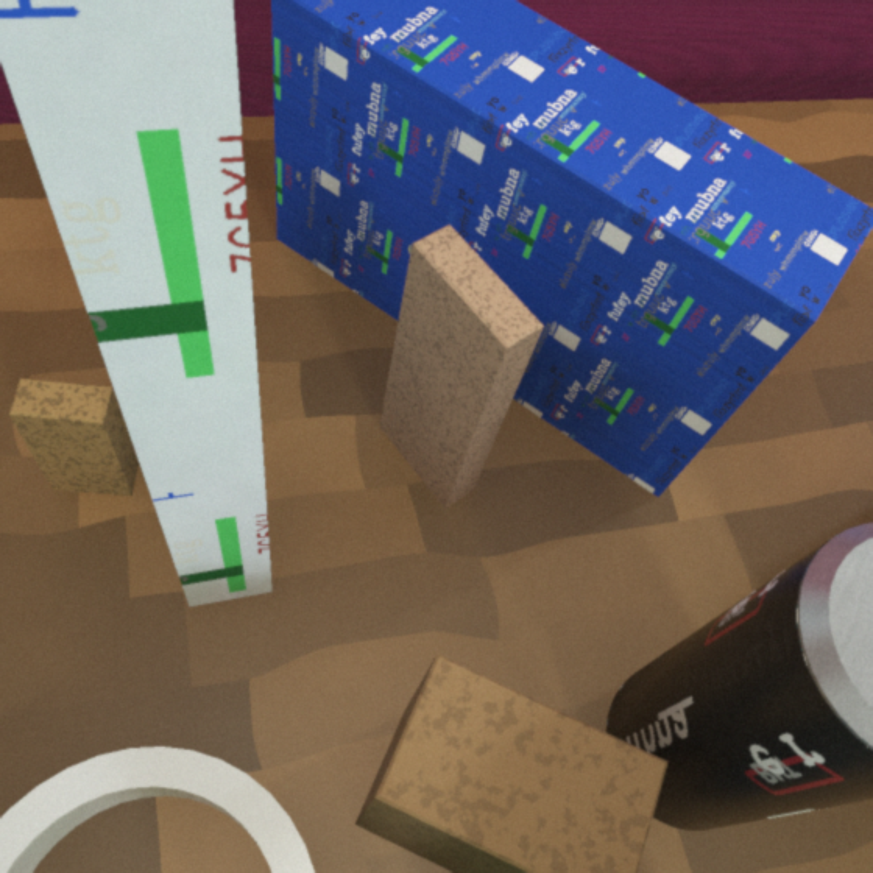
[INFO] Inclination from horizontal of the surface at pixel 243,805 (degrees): 0
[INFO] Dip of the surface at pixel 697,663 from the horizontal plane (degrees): 90
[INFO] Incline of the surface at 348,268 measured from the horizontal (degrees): 90
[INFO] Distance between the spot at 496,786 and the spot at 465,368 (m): 0.112
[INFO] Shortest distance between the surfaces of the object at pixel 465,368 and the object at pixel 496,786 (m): 0.074
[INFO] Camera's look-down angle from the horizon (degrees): 61
